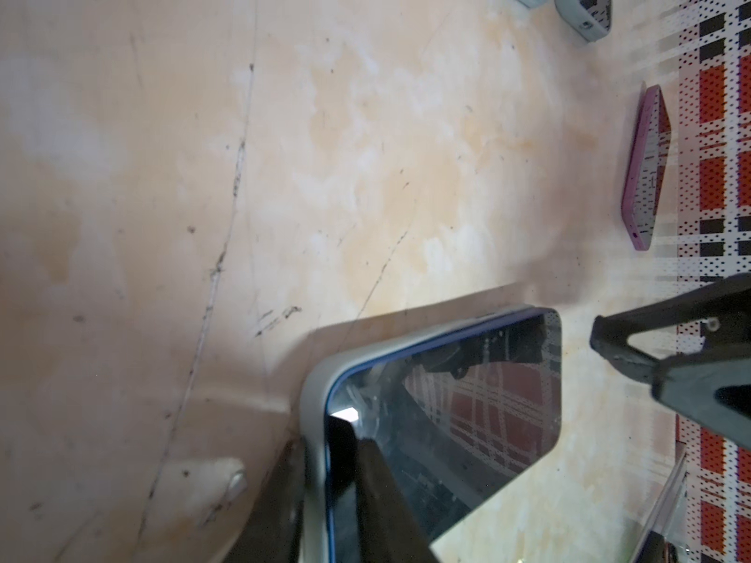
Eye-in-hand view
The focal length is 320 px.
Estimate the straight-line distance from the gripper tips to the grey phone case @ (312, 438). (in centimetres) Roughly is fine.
1cm.

